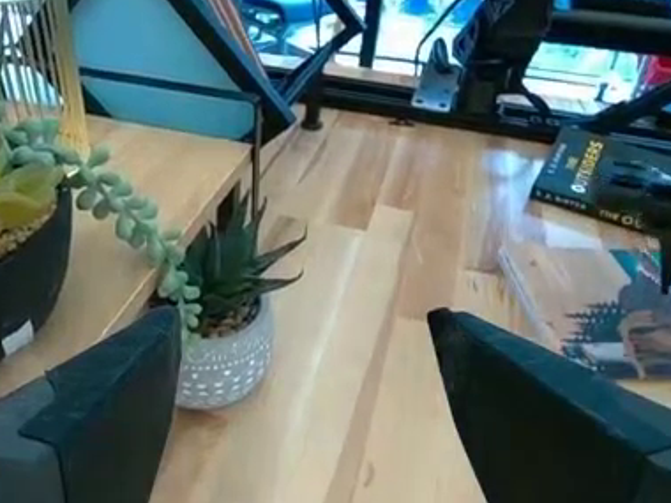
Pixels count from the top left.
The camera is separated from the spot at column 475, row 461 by 10 centimetres.
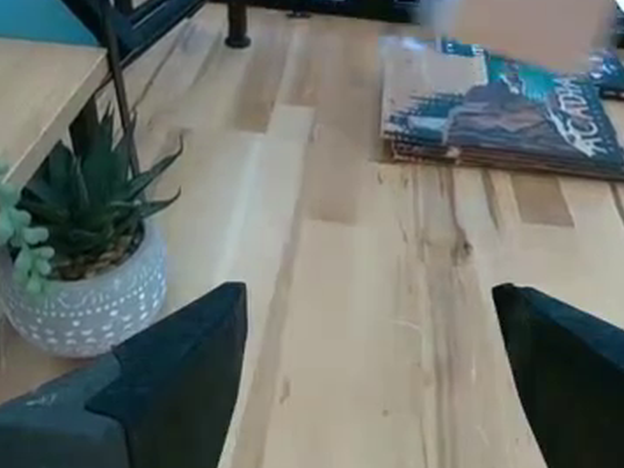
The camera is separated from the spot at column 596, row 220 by 47 centimetres.
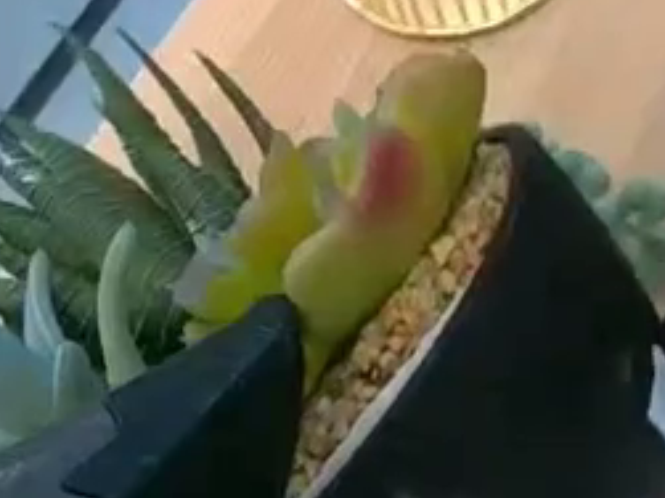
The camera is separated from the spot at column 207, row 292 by 12 centimetres.
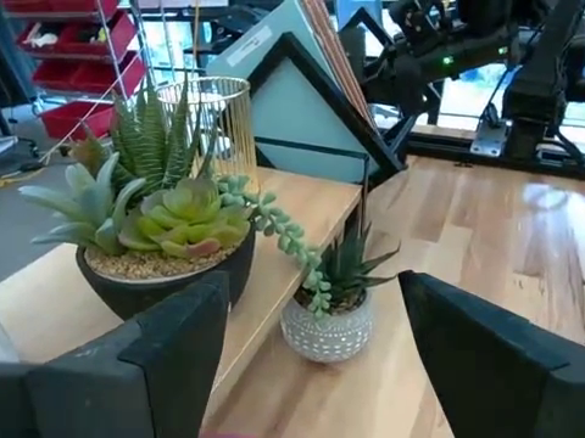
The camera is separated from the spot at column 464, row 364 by 8 centimetres.
